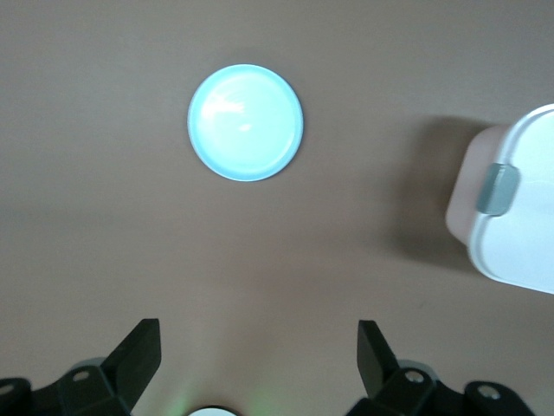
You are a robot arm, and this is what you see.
<question>Figure out the distance from the fingertips to the blue plate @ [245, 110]. Measure in cm.</question>
<answer>45.0</answer>
